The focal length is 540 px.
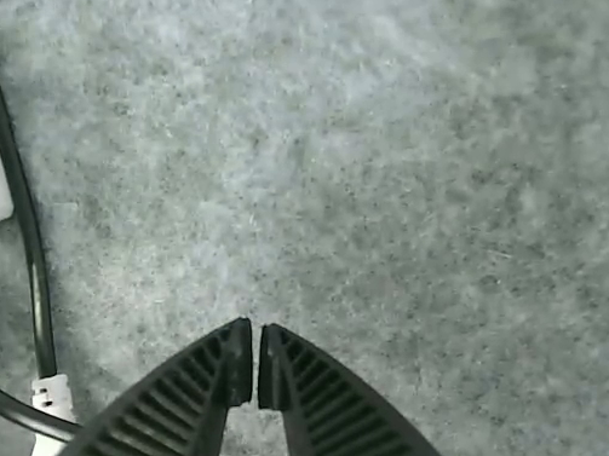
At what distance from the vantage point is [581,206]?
0.139m

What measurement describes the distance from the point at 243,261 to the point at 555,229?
0.265ft

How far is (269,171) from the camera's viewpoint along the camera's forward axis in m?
0.148

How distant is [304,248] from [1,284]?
0.286ft

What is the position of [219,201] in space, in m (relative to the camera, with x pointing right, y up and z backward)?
(-0.023, 0.007, -0.149)

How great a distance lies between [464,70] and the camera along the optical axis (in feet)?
0.470

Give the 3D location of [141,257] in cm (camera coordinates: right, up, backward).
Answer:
(-4.5, -0.8, -15.1)

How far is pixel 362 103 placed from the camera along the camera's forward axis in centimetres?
14.6

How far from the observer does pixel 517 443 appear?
139mm

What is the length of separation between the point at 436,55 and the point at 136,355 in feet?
0.374

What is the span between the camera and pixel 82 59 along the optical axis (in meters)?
0.155

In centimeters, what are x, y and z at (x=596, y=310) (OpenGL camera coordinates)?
(7.3, -2.1, -13.8)

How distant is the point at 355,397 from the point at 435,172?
6.8 cm

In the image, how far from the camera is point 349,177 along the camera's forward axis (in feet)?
0.477

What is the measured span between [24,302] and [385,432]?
4.46 inches

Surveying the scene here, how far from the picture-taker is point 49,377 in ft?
0.478

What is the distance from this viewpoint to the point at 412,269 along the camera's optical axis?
143mm
